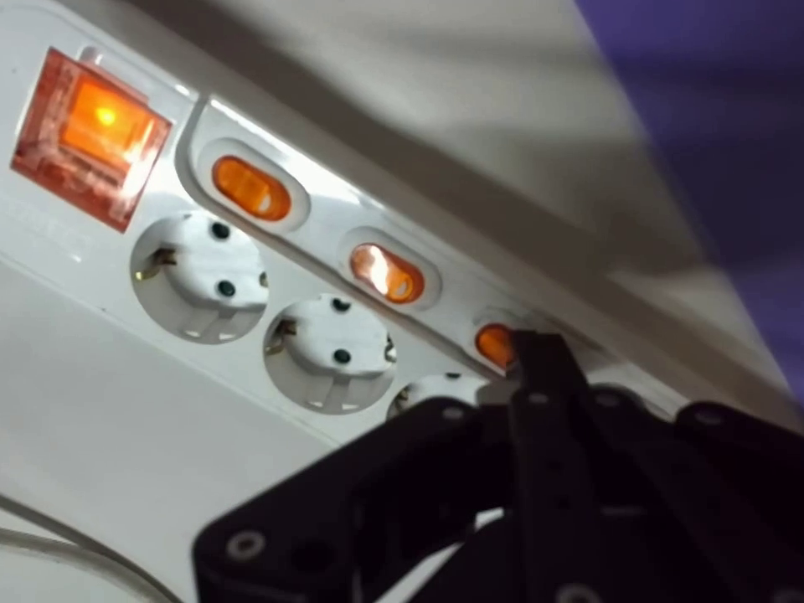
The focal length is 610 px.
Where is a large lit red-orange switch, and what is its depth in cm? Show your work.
Pixel: (95, 138)
Opposite edges: (27, 111), (152, 169)
Span in pixels = √((152 - 27)² + (169 - 111)²) = 138 px
True span ≈ 3.3 cm
Distance = focal length × true span / span in pixels = 610 × 3.3 / 138 = 14.6 cm
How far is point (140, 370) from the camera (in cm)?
23.5
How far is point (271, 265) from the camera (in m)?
0.17
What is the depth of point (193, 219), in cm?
18.0
